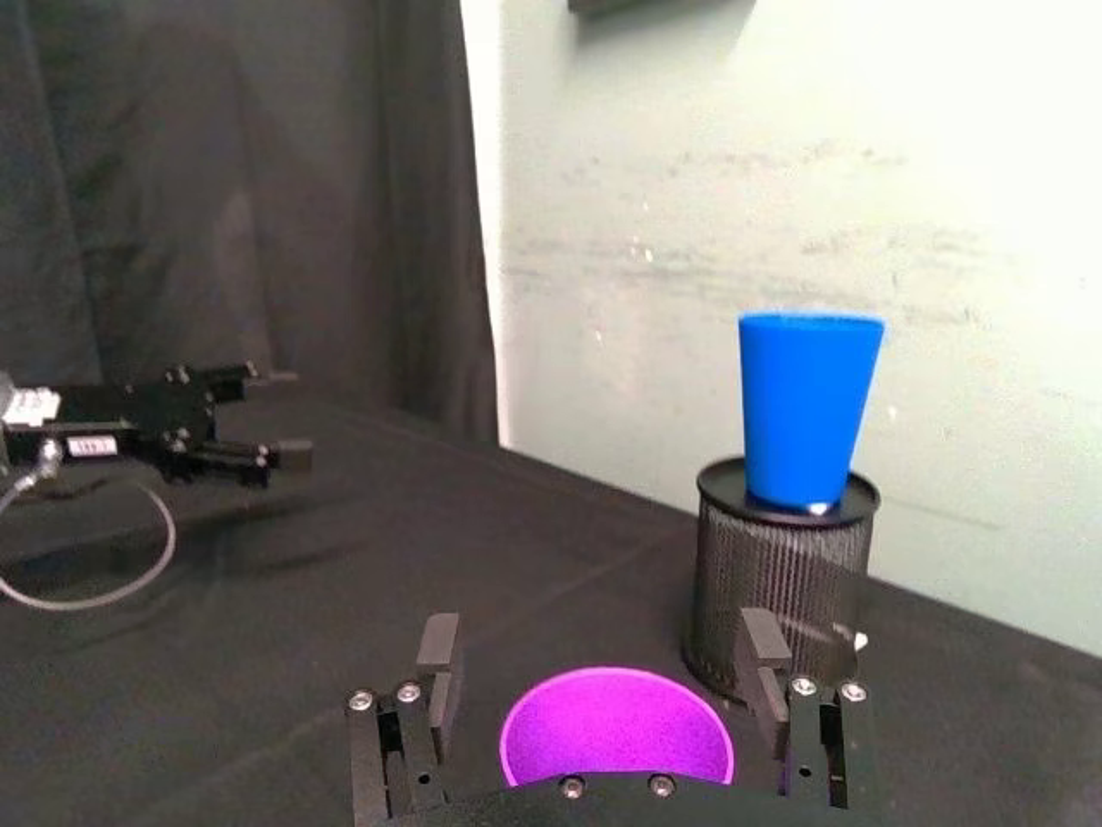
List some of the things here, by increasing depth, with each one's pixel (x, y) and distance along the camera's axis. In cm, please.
- blue cup: [806, 379], 28.6 cm
- black mesh pen holder: [808, 569], 29.5 cm
- black curtain: [290, 185], 85.4 cm

